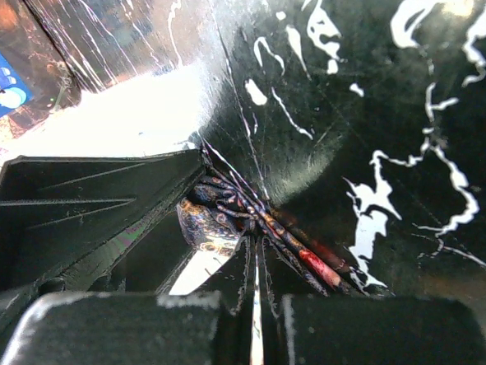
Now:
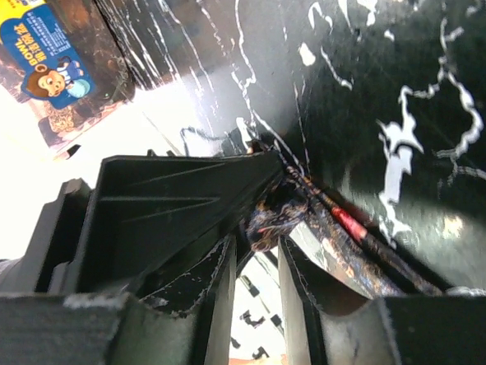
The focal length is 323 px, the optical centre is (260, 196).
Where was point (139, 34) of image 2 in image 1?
[74, 40]
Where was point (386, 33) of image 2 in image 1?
[353, 87]
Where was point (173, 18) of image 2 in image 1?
[104, 29]
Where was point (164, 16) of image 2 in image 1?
[96, 26]
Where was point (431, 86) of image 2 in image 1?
[412, 157]
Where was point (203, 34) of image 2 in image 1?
[139, 51]
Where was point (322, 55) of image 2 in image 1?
[275, 97]
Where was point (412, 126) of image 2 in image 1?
[387, 192]
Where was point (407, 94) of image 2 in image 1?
[381, 158]
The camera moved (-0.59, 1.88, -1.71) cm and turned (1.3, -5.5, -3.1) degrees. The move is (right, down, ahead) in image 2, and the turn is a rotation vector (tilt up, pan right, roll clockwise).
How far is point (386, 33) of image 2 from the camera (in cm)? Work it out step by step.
In image 1: (353, 87)
Lens distortion: small
With the camera's turn undone = (353, 87) rotated by (-1.3, 5.5, 3.1) degrees = (393, 98)
Disparity in y = 98 - 33 = 65 px
Pixels from centre = 98 - 196 = -98 px
Depth = (focal length × move down - pixels from centre × move ahead) / disparity = (323 × 1.88 - (-98) × (-1.71)) / 65 = (607.24 - 167.58) / 65 = 439.66 / 65 = 6.8 cm
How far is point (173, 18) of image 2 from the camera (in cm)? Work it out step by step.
In image 1: (104, 29)
Lens distortion: small
With the camera's turn undone = (104, 29) rotated by (-1.3, 5.5, 3.1) degrees = (151, 37)
Disparity in x = 151 - 173 = -22 px
Pixels from centre = 151 - 260 = -109 px
Depth = (focal length × move right - pixels from centre × move ahead) / disparity = (323 × (-0.59) - (-109) × (-1.71)) / (-22) = (-190.57 - 186.39) / (-22) = -376.96 / (-22) = 17.1 cm
